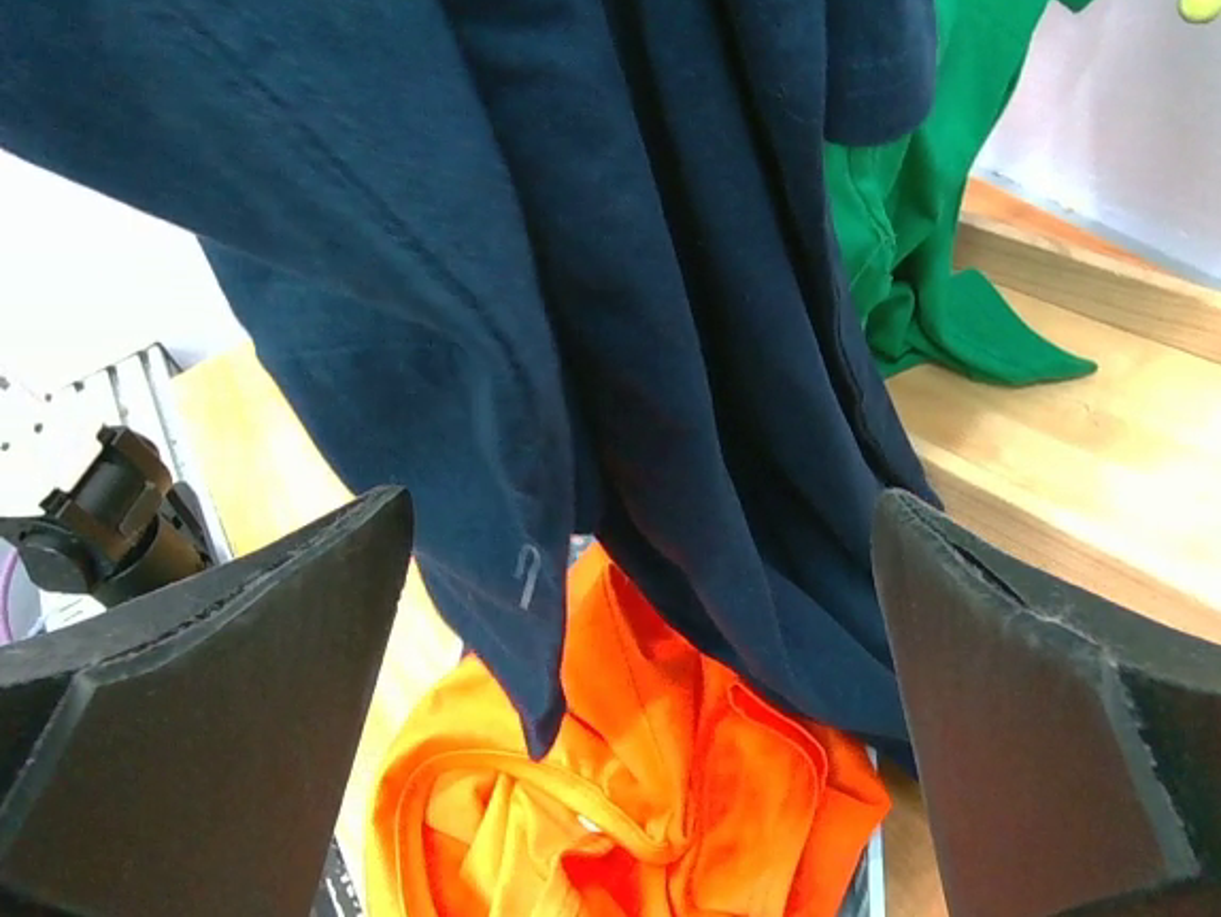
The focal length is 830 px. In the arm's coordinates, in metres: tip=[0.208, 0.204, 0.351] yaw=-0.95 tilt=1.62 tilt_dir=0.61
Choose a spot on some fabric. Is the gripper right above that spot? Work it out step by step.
Fabric: pixel (683, 798)
Where the gripper would land: (741, 872)
Offset right in the picture ≈ -0.020 m
Offset up in the picture ≈ 0.022 m
Picture right, in the arm's axes = (cos(yaw), sin(yaw)) = (cos(-0.95), sin(-0.95)) = (0.582, -0.813)
Picture up, in the arm's axes = (-sin(yaw), cos(yaw)) = (0.813, 0.582)
Move = offset right × picture right + offset up × picture up = -0.020 × (0.582, -0.813) + 0.022 × (0.813, 0.582) = (0.006, 0.029) m
Goal = tip + move = (0.208, 0.204) + (0.006, 0.029) = (0.214, 0.233) m
Distance to move = √(0.006² + 0.029²) = 0.030 m
Lined up (within 0.02 m)? 0.030 ≥ 0.02, so no
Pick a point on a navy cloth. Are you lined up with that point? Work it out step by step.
Navy cloth: pixel (549, 109)
Where the gripper would land: (741, 872)
Offset right in the picture ≈ -0.013 m
Offset up in the picture ≈ 0.070 m
Picture right, in the arm's axes = (cos(yaw), sin(yaw)) = (cos(-0.95), sin(-0.95)) = (0.582, -0.813)
Picture up, in the arm's axes = (-sin(yaw), cos(yaw)) = (0.813, 0.582)
Move = offset right × picture right + offset up × picture up = -0.013 × (0.582, -0.813) + 0.070 × (0.813, 0.582) = (0.049, 0.051) m
Goal = tip + move = (0.208, 0.204) + (0.049, 0.051) = (0.257, 0.255) m
Distance to move = √(0.049² + 0.051²) = 0.071 m
Lined up (within 0.02 m)? 0.071 ≥ 0.02, so no
